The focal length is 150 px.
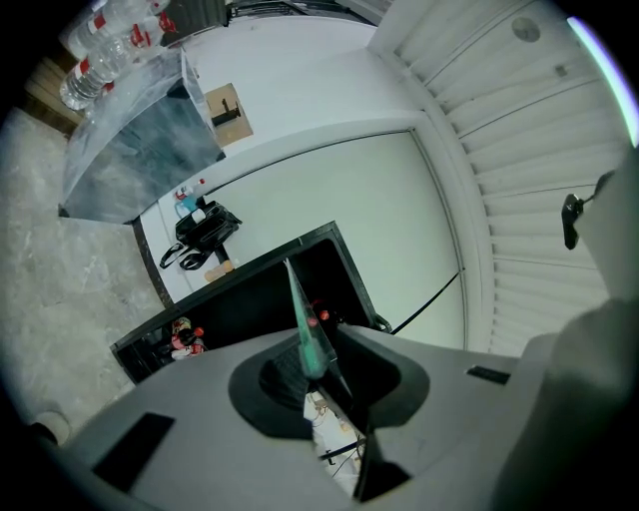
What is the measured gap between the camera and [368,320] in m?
0.444

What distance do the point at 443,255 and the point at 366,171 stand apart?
1223 mm

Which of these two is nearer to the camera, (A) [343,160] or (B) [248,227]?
(B) [248,227]

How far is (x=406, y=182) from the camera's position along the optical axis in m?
1.239

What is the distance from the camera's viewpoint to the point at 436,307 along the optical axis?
1.377m

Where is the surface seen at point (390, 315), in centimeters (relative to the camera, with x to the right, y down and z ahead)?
(63.2, 56.8, 124.6)

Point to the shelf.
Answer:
[307, 329]

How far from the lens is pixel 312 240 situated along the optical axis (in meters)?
0.395

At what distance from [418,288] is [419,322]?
380mm

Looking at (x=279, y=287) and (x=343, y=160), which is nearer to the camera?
(x=279, y=287)

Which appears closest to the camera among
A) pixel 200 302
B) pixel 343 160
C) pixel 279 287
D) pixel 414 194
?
pixel 200 302

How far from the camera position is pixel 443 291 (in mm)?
1400

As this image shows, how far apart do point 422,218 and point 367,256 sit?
2.418 ft

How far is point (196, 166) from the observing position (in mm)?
623

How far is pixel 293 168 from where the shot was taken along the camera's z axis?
1.024m

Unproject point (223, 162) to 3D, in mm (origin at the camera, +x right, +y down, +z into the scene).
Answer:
(-593, -554, 731)

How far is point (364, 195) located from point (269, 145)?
0.790m

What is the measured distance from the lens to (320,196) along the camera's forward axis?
106.6 cm
